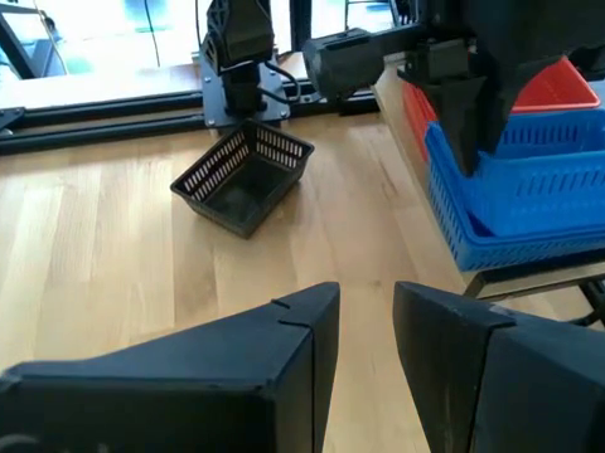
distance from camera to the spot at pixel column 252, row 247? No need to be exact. 53 centimeters.
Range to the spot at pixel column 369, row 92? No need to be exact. 68 centimeters.
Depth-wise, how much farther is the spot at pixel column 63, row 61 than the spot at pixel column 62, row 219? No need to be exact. 195 centimeters.
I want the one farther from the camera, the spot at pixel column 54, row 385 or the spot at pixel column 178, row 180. The spot at pixel column 178, row 180.
